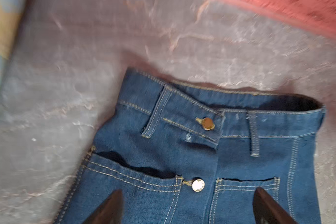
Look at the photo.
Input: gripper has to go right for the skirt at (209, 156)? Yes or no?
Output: yes
